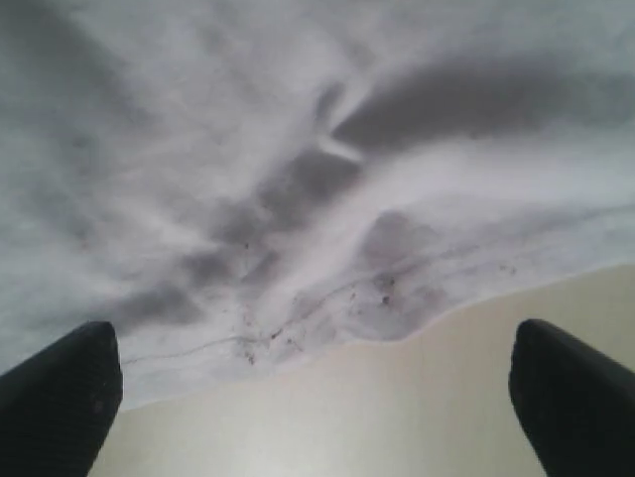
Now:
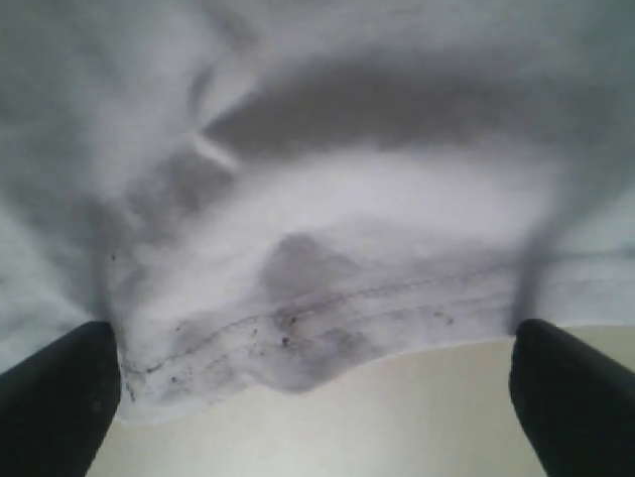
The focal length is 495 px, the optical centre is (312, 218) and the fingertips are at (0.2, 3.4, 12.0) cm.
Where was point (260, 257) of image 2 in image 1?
[361, 233]
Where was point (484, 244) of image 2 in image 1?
[543, 207]
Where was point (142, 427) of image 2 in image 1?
[261, 382]
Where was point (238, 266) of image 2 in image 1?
[345, 242]
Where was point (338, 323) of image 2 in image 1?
[425, 281]
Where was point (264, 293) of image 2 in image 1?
[363, 263]
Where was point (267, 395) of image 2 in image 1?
[362, 348]
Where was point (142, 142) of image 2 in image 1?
[276, 147]
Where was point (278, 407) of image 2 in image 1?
[372, 357]
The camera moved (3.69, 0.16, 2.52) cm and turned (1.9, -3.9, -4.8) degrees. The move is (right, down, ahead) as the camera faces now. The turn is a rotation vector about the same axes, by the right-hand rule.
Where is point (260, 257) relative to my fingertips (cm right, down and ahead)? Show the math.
In image 1: (361, 233)
Lens distortion: small
Without the rotation = (361, 233) rotated by (-1.9, 3.9, 4.8) degrees = (393, 255)
Parallax in x = 393 − 260 = 133 px
Pixels from centre = 393 − 312 = 81 px
Depth = (focal length × move right − pixels from centre × move ahead) / parallax = (495 × 3.69 − 81 × 2.52) / 133 = (1826.55 − 204.12) / 133 = 1622.43 / 133 = 12.2 cm
Right of the camera = (x − centre x) × depth / focal length = (260 − 312) × 12.2 / 495 = -1.3 cm
Down from the camera = (y − centre y) × depth / focal length = (257 − 218) × 12.2 / 495 = 1.0 cm
From the fingertips = (right, down, depth) − fingertips = (-1.3, 1.0, 12.2) − (0.2, 3.4, 12.0) = (-1.5, -2.4, 0.2) cm
Is that point where the fingertips would close? no
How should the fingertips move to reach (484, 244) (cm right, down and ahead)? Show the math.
In image 1: (543, 207)
Lens distortion: small
Without the rotation = (543, 207) rotated by (-1.9, 3.9, 4.8) degrees = (585, 245)
Parallax in x = 585 − 484 = 101 px
Pixels from centre = 585 − 312 = 273 px
Depth = (focal length × move right − pixels from centre × move ahead) / parallax = (495 × 3.69 − 273 × 2.52) / 101 = (1826.55 − 687.96) / 101 = 1138.59 / 101 = 11.3 cm
Right of the camera = (x − centre x) × depth / focal length = (484 − 312) × 11.3 / 495 = 3.9 cm
Down from the camera = (y − centre y) × depth / focal length = (244 − 218) × 11.3 / 495 = 0.6 cm
From the fingertips = (right, down, depth) − fingertips = (3.9, 0.6, 11.3) − (0.2, 3.4, 12.0) = (3.7, -2.8, -0.7) cm
Is that point where the fingertips would close? no
